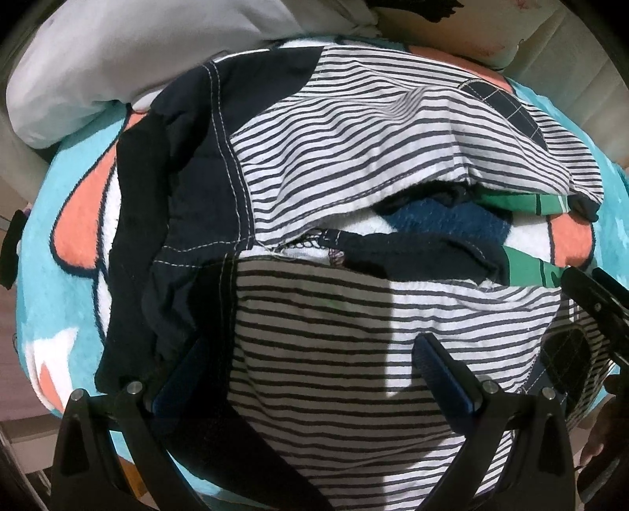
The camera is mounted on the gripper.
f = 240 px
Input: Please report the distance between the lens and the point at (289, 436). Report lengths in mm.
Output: 92
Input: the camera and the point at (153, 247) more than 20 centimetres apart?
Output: nope
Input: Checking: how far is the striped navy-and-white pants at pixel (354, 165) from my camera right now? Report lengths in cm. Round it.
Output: 11
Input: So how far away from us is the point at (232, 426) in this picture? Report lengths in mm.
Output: 92
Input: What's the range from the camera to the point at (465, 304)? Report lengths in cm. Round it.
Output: 10
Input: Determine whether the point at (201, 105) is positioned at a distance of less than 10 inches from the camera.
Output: yep
